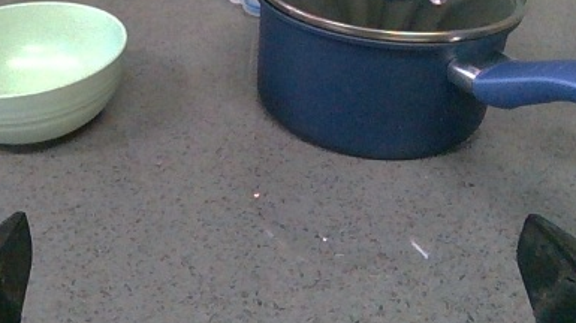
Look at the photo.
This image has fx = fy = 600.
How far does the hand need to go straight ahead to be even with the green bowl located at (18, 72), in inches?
Looks like 11.8 inches.
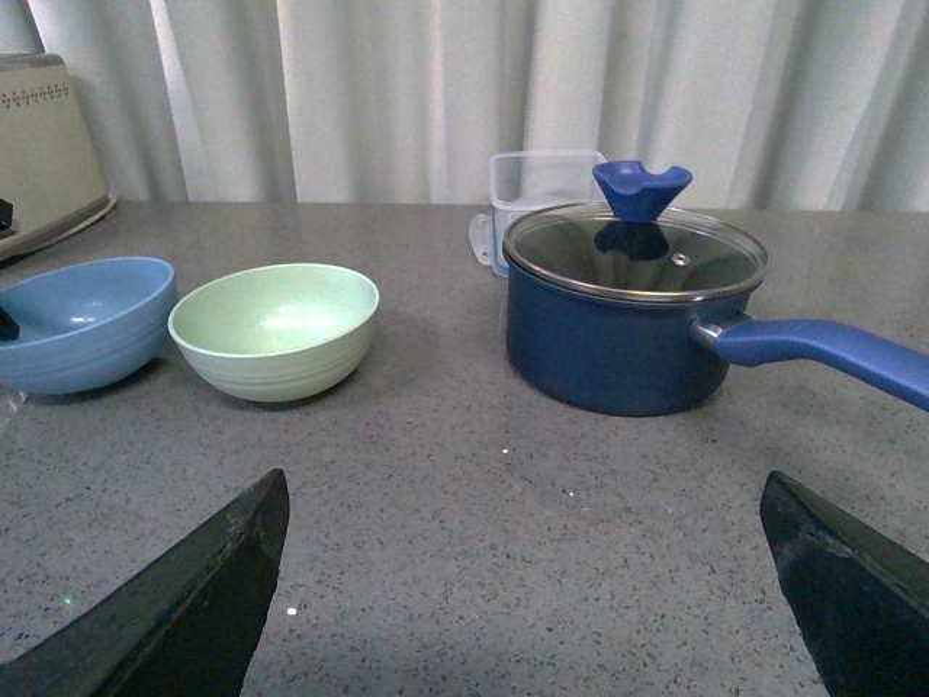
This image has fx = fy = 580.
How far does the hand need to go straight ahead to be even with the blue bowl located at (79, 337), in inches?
Looks like 8.4 inches.
